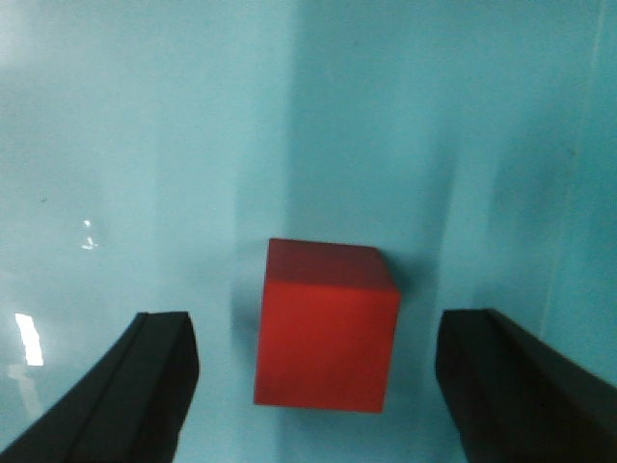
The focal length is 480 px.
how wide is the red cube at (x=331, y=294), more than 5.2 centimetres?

No

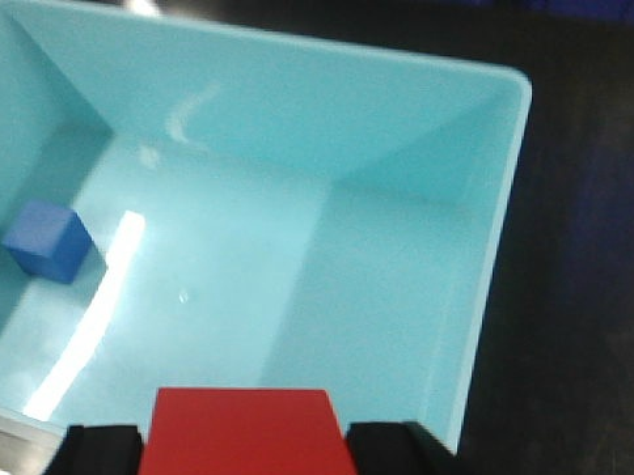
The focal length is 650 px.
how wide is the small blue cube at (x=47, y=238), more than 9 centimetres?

No

